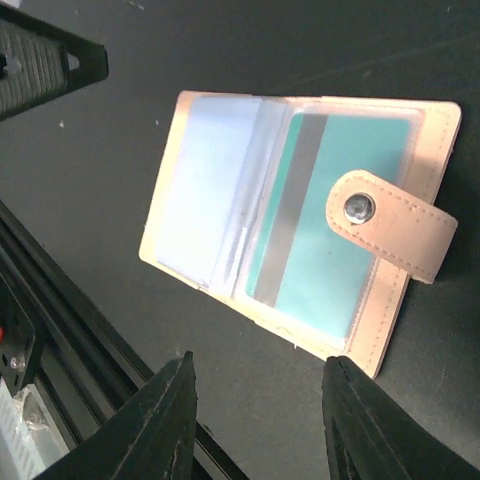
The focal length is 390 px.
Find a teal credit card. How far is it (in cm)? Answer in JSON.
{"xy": [308, 272], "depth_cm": 16.1}
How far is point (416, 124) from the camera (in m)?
0.142
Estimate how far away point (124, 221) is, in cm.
27.0
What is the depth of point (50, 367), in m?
0.312
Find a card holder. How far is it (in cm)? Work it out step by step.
Pixel: (250, 224)
Endpoints: (273, 331), (334, 97)
Apparent size = √((334 - 273)² + (331 - 97)²) = 242 px
True size ≈ 10.4 cm
Distance = focal length · true size / apparent size = 390 · 10.4 / 242 = 16.8 cm
